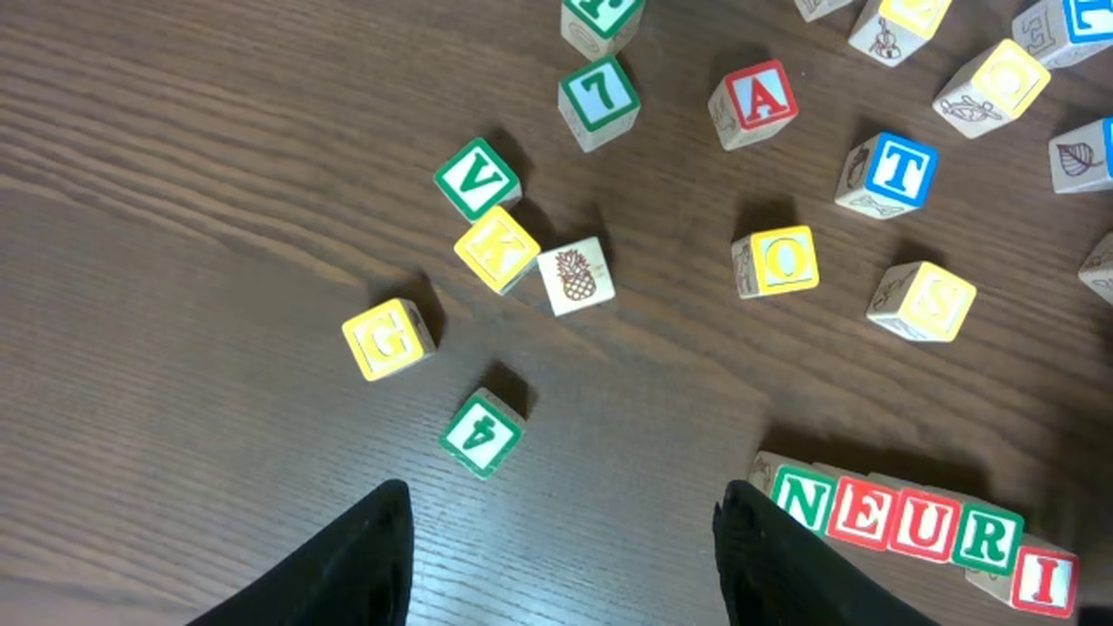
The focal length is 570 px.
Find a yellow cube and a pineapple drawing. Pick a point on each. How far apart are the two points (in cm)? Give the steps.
Yellow cube: at (496, 246), depth ~ 26.5 cm
Pineapple drawing: at (574, 270), depth ~ 26.5 cm
Difference in the image plane ~ 3.8 cm
Depth difference = 26.5 - 26.5 = 0.0 cm
Total distance = sqrt(difference in the image plane**2 + depth difference**2) = sqrt(3.8**2 + 0.0**2) = 3.8 cm
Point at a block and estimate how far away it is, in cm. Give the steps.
Position in the image: (986, 96)
Opposite edges: (964, 67), (1019, 114)
Apparent size = sqrt((1019 - 964)**2 + (114 - 67)**2) = 72 px
Real size ~ 3.5 cm
Depth = focal length * real size / apparent size = 570 * 3.5 / 72 = 27.7 cm
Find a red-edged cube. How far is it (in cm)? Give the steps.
Position in the image: (752, 105)
Opposite edges: (712, 118), (789, 92)
Apparent size = sqrt((789 - 712)**2 + (118 - 92)**2) = 81 px
Real size ~ 3.8 cm
Depth = focal length * real size / apparent size = 570 * 3.8 / 81 = 26.7 cm
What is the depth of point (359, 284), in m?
0.29
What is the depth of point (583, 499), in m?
0.29
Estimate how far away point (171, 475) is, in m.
0.29
